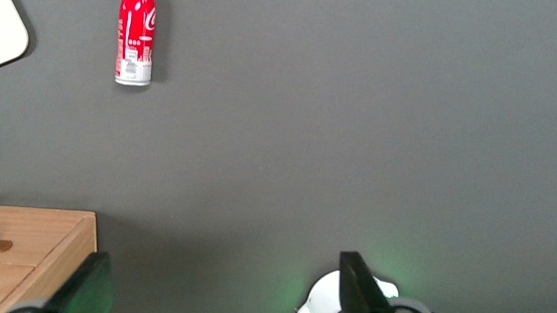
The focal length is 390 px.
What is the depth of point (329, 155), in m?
0.650
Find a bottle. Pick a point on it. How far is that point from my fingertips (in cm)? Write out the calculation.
Where the fingertips would meet: pixel (220, 259), depth ≈ 15.5 cm
Bottle: pixel (136, 24), depth ≈ 56.2 cm
Forward = object depth - fingertip depth = 56.2 - 15.5 = 40.7 cm
Right of the fingertips ≈ -14.8 cm
Down from the fingertips ≈ -20.1 cm
Distance = √(forward² + right² + down²) = √(40.7² + (-14.8)² + (-20.1)²) = 47.7 cm
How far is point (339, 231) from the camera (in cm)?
68.0
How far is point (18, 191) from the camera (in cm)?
66.0
